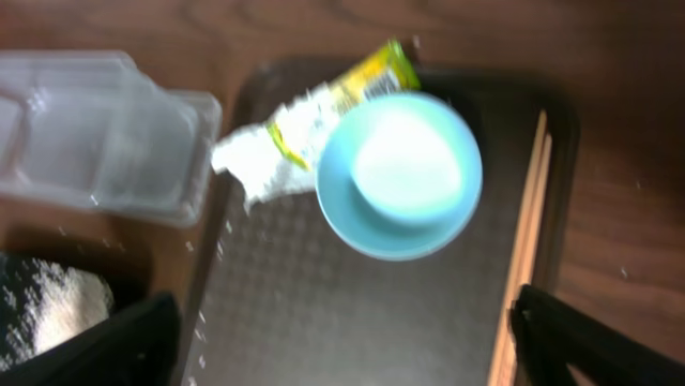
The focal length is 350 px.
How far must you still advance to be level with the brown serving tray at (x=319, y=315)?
That'd be 0.155 m.

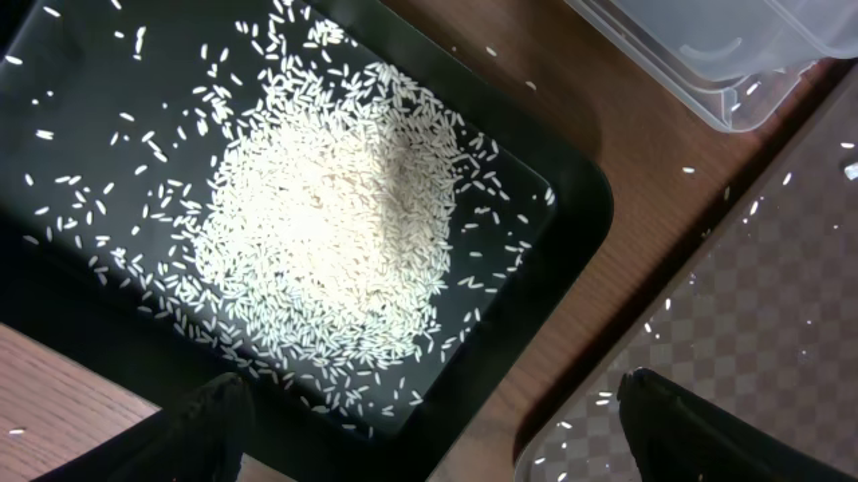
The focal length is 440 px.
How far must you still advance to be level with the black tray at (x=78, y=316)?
That'd be 0.088 m.

